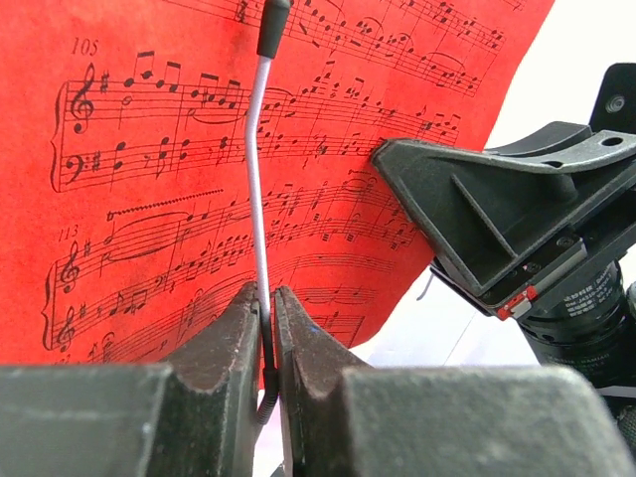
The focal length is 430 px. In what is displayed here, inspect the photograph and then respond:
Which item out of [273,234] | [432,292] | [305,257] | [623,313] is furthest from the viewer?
[432,292]

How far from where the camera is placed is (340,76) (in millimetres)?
152

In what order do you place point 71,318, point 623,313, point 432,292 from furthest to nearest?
point 432,292, point 623,313, point 71,318

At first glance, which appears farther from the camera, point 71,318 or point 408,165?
point 408,165

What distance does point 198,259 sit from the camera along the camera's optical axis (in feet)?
0.49

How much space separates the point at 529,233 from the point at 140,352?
0.17 meters

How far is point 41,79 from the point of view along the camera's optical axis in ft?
0.26

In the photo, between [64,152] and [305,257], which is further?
[305,257]

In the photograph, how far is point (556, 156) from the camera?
0.678ft

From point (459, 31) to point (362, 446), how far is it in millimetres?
177

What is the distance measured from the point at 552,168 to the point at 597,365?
13.1 cm

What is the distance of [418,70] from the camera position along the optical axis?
0.17 m

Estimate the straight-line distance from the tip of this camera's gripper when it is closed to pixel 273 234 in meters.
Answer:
0.03

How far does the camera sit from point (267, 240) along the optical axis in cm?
17.3

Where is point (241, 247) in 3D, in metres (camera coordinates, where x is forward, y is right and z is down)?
(0.165, -0.030, 0.004)

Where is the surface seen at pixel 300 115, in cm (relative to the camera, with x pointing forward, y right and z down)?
(15.0, -0.6, -4.3)

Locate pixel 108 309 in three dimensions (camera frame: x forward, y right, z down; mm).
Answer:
(123, -63, 21)

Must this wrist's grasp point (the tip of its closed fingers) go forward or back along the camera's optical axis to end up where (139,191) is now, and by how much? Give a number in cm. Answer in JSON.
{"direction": "back", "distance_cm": 3.6}

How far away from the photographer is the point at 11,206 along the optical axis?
0.275 feet

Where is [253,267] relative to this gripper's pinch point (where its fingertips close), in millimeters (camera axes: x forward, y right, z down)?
(27, -9, -7)

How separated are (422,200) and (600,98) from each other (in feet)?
0.45

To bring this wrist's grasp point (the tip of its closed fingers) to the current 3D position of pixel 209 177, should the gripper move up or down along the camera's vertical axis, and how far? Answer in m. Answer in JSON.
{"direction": "up", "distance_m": 0.038}

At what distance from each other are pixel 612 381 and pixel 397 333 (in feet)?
2.16

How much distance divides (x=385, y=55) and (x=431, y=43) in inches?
0.87

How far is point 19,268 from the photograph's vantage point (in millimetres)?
92

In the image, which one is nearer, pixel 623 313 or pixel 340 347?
pixel 340 347

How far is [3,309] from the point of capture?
93mm
